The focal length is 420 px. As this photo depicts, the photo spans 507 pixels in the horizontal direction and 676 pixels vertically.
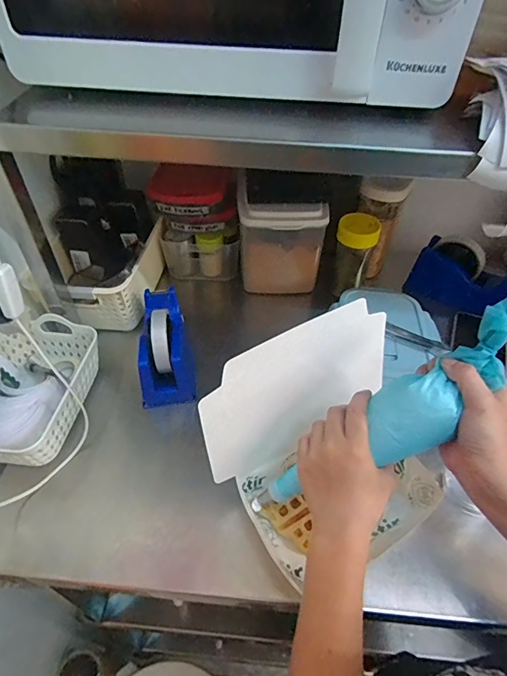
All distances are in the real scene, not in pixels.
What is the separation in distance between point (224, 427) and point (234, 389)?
45mm

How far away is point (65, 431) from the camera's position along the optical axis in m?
0.522

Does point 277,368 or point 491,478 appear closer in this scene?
point 491,478

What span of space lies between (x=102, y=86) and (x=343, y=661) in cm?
56.2

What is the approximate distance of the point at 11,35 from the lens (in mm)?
404

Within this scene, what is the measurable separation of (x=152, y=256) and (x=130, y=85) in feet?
0.999

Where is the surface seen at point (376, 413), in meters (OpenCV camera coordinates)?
(0.112, 0.069, 0.383)

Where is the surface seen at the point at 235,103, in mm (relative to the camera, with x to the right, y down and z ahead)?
(-19, -246, 438)

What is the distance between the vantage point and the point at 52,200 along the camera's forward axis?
25.77 inches

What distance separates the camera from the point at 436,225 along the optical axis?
2.372ft

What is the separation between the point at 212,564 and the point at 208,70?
507 millimetres

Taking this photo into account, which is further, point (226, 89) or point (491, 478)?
point (226, 89)

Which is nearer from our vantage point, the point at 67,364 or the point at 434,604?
the point at 434,604

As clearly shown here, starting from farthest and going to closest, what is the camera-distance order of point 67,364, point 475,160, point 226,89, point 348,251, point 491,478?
point 348,251 > point 67,364 > point 226,89 > point 475,160 > point 491,478

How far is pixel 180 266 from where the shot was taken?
735 mm

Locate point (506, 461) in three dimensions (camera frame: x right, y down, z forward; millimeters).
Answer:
(207, 102, 343)

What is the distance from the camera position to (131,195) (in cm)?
67.8

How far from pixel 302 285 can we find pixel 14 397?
46.1 cm

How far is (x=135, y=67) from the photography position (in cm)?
41.8

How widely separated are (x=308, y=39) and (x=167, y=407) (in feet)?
1.482

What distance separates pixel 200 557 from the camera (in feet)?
1.498

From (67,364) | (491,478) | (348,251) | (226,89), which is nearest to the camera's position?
(491,478)

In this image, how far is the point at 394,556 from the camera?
0.452m
